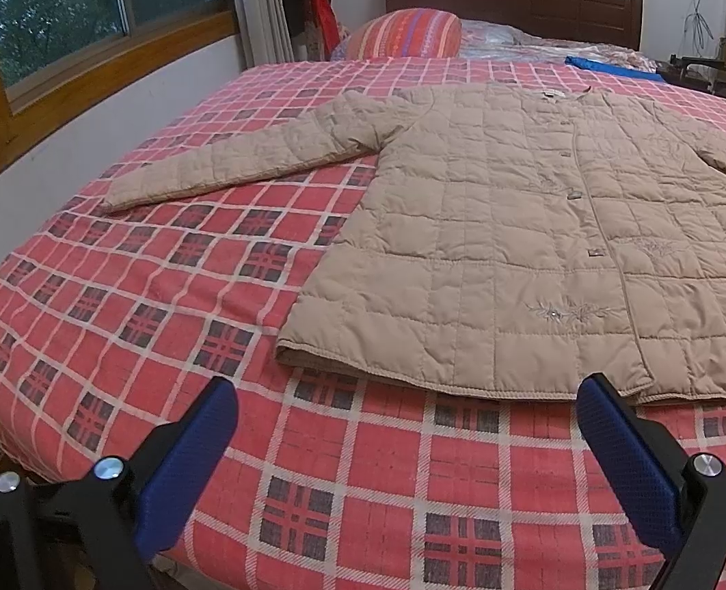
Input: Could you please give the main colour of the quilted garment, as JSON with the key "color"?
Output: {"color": "beige"}
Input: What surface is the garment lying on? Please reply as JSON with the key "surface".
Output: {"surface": "a bed with a checked cover"}
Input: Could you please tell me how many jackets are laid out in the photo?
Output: One jacket
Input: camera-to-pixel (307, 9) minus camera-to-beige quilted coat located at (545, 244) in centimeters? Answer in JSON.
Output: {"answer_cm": 174.3}
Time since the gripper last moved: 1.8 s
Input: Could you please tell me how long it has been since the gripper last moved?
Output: It has been 1.8 s since the gripper last moved.
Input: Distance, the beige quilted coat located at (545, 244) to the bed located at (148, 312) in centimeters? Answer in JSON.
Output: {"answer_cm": 35.2}
